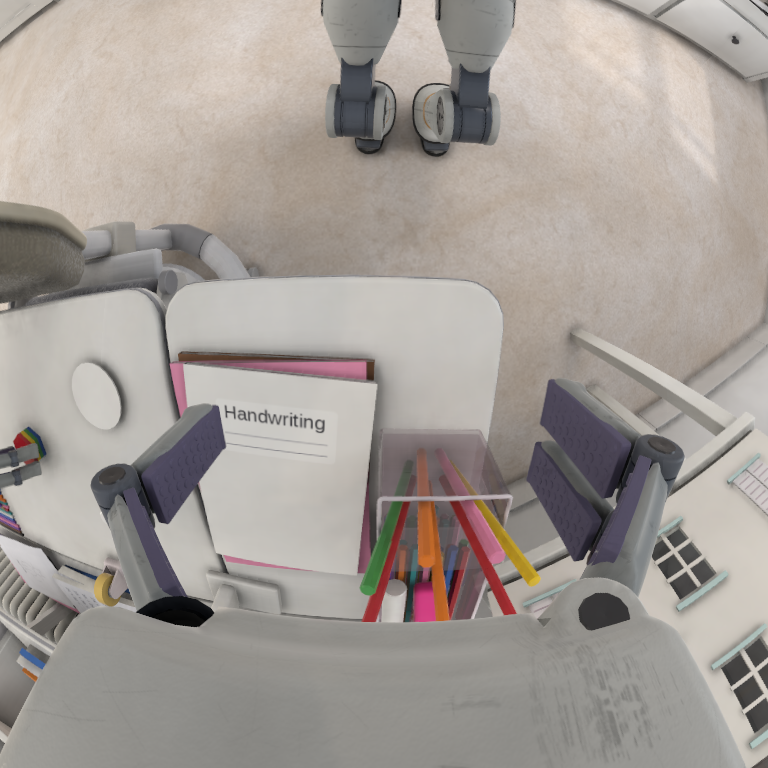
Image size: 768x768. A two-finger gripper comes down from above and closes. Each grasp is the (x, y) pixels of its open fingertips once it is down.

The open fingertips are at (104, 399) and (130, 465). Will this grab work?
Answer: No

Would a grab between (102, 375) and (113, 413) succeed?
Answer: No

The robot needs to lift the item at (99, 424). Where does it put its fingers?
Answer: [[98, 357], [117, 429]]

